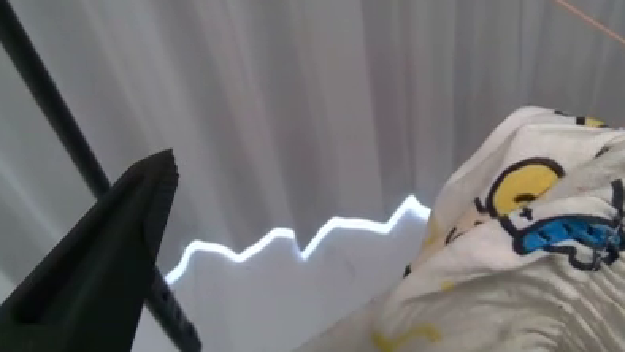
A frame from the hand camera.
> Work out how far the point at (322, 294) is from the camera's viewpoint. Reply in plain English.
Seen from the camera, the point at (322, 294) lies at a depth of 1.41 m.
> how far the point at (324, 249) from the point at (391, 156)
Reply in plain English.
The segment joining the point at (324, 249) and the point at (391, 156) has a length of 0.33 m.
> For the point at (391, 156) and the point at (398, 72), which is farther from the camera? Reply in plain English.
Given the point at (391, 156) and the point at (398, 72), the farther one from the lens is the point at (391, 156).
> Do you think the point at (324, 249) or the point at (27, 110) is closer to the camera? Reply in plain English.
Weighing the point at (324, 249) against the point at (27, 110) for camera distance, the nearer is the point at (27, 110).
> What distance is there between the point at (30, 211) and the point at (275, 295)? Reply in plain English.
The point at (30, 211) and the point at (275, 295) sit about 0.67 m from each other.
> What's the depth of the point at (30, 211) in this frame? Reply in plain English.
The camera sees the point at (30, 211) at a depth of 1.33 m.
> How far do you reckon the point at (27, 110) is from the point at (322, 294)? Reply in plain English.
The real-world distance between the point at (27, 110) and the point at (322, 294) is approximately 0.84 m.
